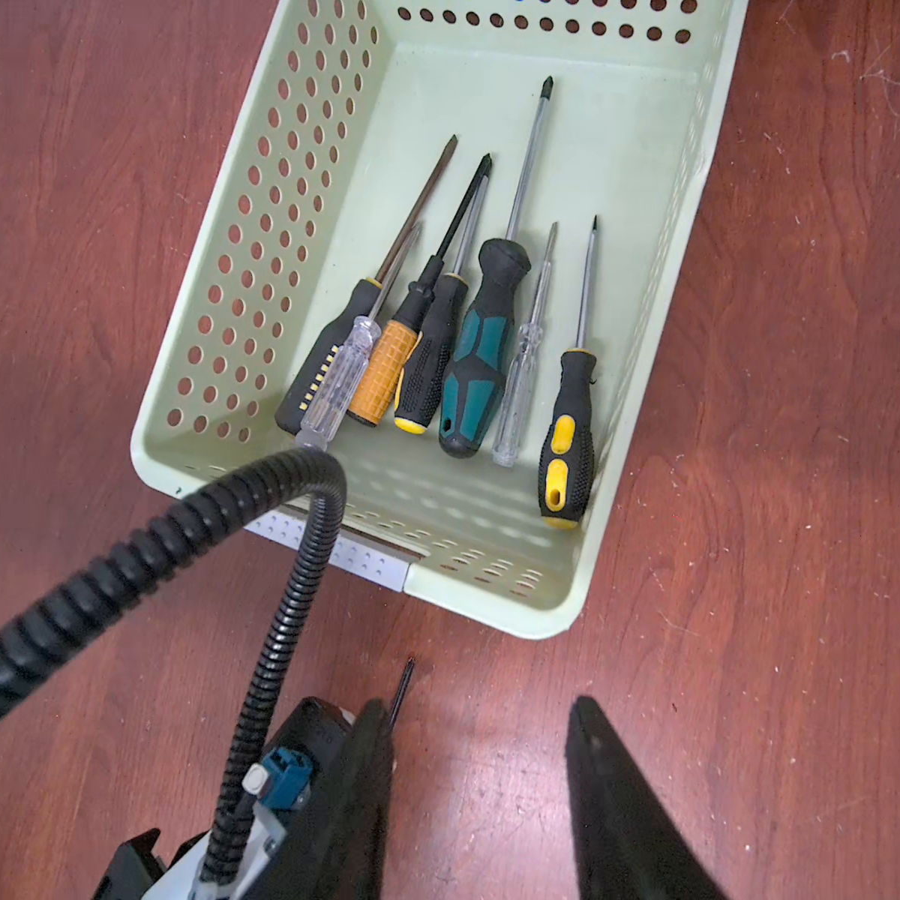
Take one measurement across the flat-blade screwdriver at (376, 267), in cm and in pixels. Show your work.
Real size ≈ 18.9 cm
Edges: (281, 427), (455, 135)
Size in the image = sqrt((455 - 281)^2 + (427 - 135)^2) = 340 px
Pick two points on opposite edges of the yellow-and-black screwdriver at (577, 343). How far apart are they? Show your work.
Real size ≈ 14.5 cm
Edges: (561, 527), (587, 245)
Size in the image = sqrt((587 - 561)^2 + (527 - 245)^2) = 283 px
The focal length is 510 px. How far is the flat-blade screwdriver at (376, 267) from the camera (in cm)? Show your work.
Depth = focal length * real size / size in the image = 510 * 18.9 / 340 = 28.4 cm
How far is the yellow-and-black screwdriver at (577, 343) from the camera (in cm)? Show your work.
Depth = focal length * real size / size in the image = 510 * 14.5 / 283 = 26.1 cm
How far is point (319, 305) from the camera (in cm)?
31.3
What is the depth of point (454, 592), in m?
0.186
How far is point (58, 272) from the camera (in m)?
0.363
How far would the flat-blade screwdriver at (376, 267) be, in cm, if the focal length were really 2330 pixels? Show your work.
Depth = focal length * real size / size in the image = 2330 * 18.9 / 340 = 129.5 cm
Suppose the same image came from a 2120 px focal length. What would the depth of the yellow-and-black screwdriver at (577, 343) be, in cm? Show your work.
Depth = focal length * real size / size in the image = 2120 * 14.5 / 283 = 108.6 cm
